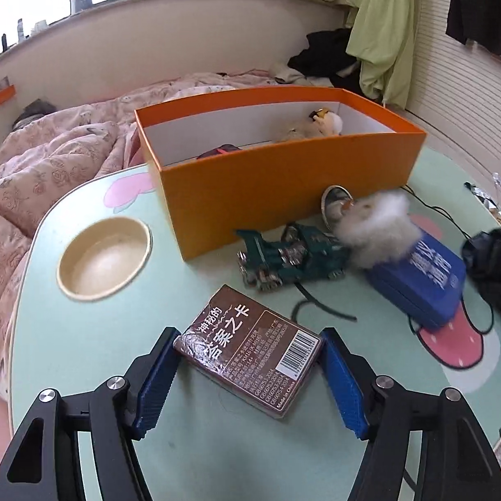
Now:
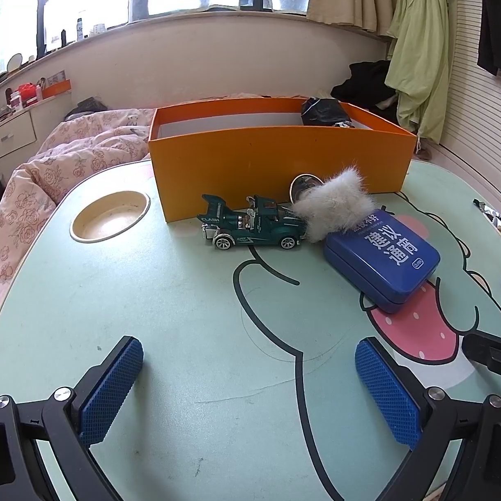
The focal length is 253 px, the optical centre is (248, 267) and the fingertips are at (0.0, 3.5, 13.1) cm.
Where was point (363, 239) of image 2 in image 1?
[409, 264]
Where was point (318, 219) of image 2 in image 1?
[373, 253]
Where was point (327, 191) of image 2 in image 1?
[384, 225]
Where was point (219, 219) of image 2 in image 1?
[263, 261]
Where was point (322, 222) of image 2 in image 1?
[376, 255]
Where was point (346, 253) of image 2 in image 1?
[399, 283]
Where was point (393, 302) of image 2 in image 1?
[438, 323]
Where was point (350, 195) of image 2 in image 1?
[404, 226]
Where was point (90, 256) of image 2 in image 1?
[100, 319]
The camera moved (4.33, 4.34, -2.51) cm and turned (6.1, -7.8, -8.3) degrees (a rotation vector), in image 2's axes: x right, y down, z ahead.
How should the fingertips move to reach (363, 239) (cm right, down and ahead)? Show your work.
Match in image 1: (409, 264)
Lens distortion: too large to triangulate
Depth by eye ≈ 14.0 cm
Right of the camera ≈ 6.9 cm
Down from the camera ≈ -1.7 cm
From the fingertips = (right, down, depth) − fingertips = (6.9, -1.7, 14.0) − (0.0, 3.5, 13.1) = (6.9, -5.2, 0.9) cm
Would the fingertips close on that exact spot? no
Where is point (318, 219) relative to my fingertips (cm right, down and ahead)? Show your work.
Match in image 1: (373, 253)
Lens distortion: too large to triangulate
Depth by eye ≈ 13.8 cm
Right of the camera ≈ 4.0 cm
Down from the camera ≈ -2.7 cm
From the fingertips = (right, down, depth) − fingertips = (4.0, -2.7, 13.8) − (0.0, 3.5, 13.1) = (4.0, -6.2, 0.7) cm
Would the fingertips close on that exact spot? no
